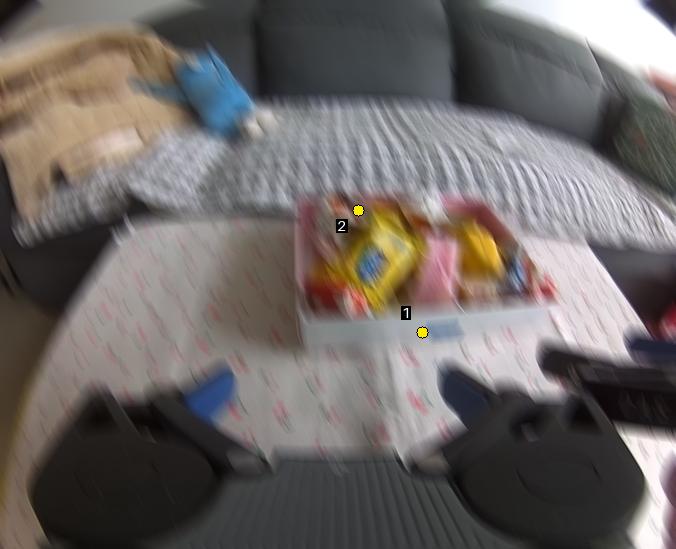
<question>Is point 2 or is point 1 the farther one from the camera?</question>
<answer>From the camera's viewpoint, the farther of point 2 and point 1 is point 2.</answer>
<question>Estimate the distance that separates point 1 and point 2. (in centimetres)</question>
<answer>The direct distance between point 1 and point 2 works out to 15.1 cm.</answer>
